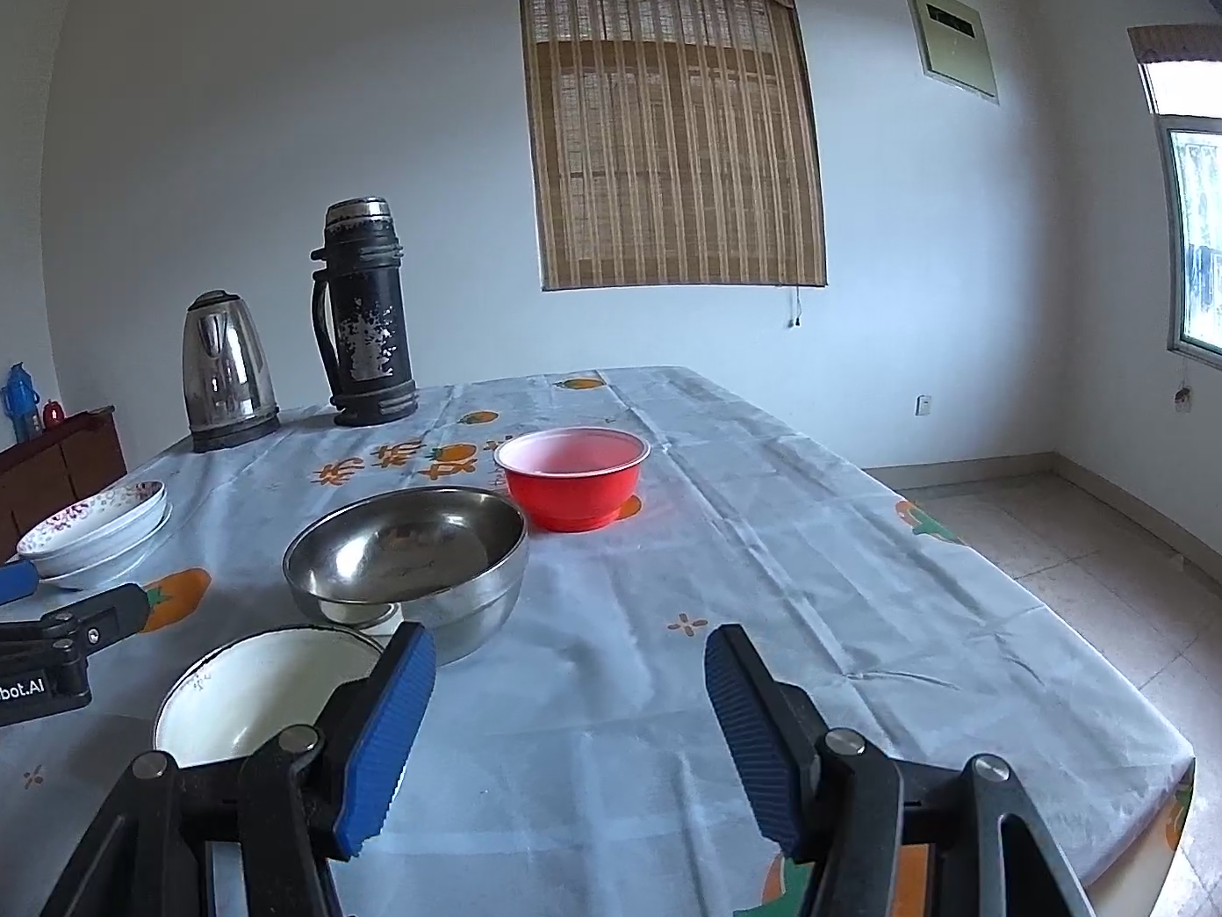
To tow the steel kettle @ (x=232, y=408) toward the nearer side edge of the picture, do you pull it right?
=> no
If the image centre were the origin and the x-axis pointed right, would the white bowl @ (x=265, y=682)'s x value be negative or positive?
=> negative
